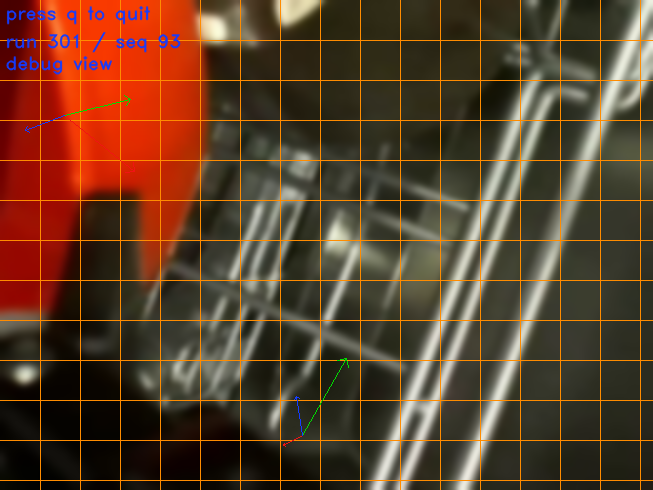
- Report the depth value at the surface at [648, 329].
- about 20.5 in
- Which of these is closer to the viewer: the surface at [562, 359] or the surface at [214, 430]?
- the surface at [214, 430]
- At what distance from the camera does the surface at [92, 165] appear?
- about 7.5 in
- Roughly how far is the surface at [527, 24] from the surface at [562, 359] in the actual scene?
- about 11.0 in
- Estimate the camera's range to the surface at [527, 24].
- about 12.1 in
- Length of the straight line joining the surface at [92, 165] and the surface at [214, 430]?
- about 4.0 in
